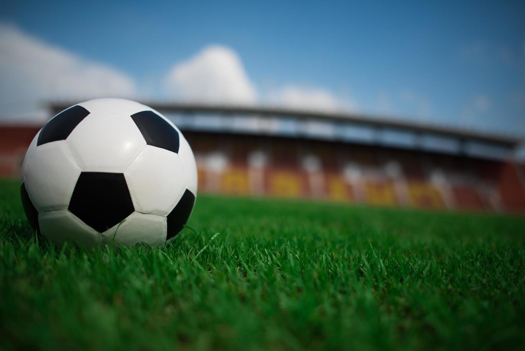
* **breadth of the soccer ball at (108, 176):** 8.7 in
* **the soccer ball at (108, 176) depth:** 13.7 in
